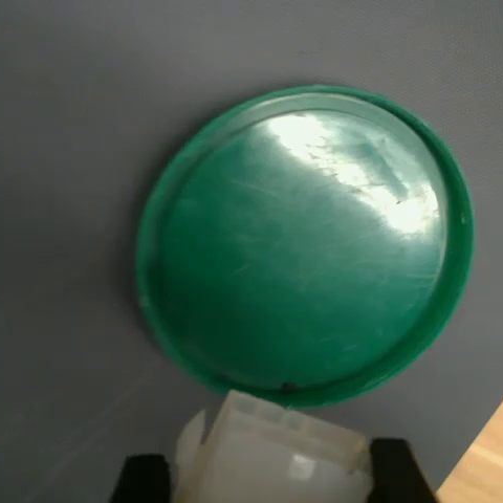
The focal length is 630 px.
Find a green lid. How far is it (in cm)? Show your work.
Location: (307, 236)
Edges: (137, 246), (472, 246)
Apparent span = 472 − 137 = 335 px
Real span ≈ 8.9 cm
Distance = focal length × real span / apparent span = 630 × 8.9 / 335 = 16.7 cm
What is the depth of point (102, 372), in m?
0.180
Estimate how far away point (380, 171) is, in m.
0.165
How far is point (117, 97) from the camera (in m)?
0.159
